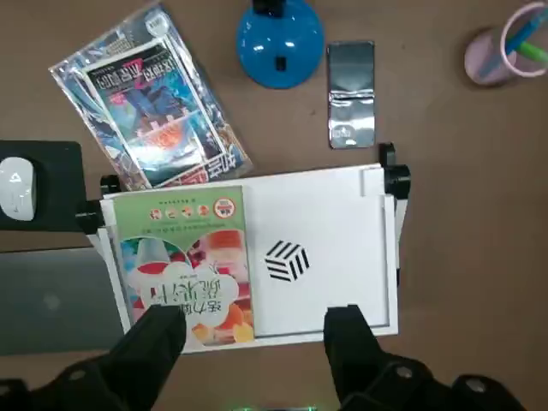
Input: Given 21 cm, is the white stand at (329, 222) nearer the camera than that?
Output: nope
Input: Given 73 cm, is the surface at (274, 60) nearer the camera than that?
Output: yep
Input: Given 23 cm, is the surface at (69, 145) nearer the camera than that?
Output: nope
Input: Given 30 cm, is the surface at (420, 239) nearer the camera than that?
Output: nope
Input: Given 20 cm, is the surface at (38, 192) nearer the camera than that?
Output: nope
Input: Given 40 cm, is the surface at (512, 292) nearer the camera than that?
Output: nope
